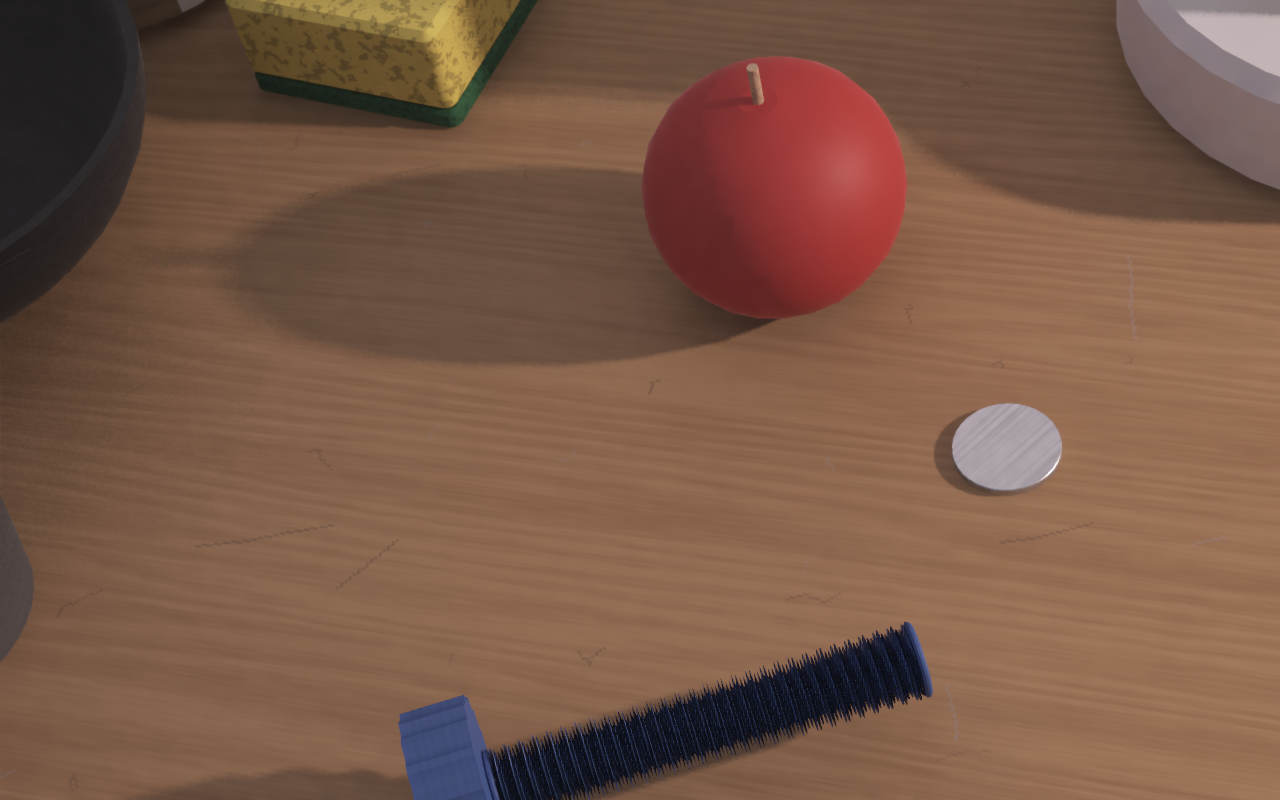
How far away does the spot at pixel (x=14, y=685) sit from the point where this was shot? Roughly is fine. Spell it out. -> fifty-three centimetres
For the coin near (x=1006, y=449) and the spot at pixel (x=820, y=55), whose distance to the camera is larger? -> the spot at pixel (x=820, y=55)
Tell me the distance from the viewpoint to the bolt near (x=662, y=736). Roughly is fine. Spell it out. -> forty-seven centimetres
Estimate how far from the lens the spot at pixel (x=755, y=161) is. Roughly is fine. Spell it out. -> fifty-two centimetres
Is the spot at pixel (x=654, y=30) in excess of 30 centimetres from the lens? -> yes
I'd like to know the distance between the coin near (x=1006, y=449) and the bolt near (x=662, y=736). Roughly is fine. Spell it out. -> eleven centimetres
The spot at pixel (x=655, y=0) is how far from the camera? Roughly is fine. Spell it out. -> sixty-three centimetres
